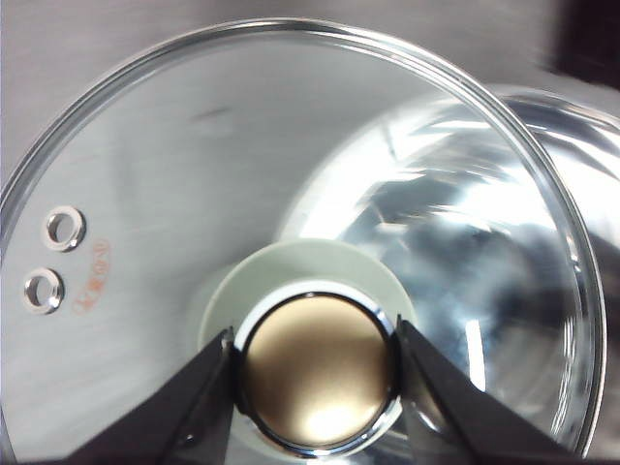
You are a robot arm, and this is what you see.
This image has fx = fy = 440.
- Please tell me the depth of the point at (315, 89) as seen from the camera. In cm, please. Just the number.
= 37.2
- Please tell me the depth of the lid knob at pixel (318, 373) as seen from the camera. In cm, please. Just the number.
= 8.9
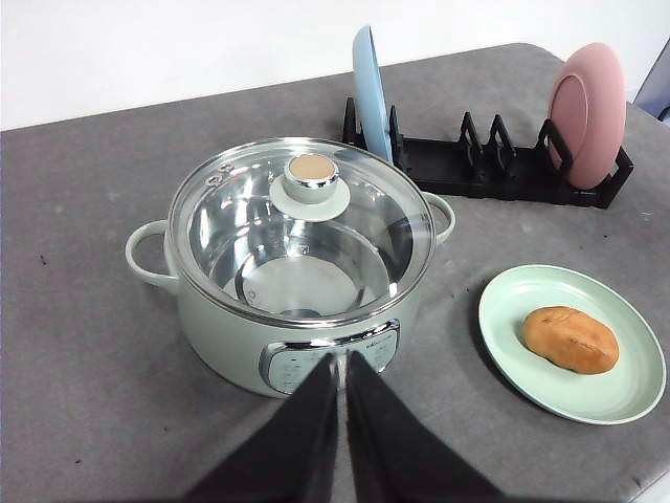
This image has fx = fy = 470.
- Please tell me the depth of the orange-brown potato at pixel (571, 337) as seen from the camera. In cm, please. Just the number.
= 49.3
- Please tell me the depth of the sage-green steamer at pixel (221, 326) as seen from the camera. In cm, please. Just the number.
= 38.3
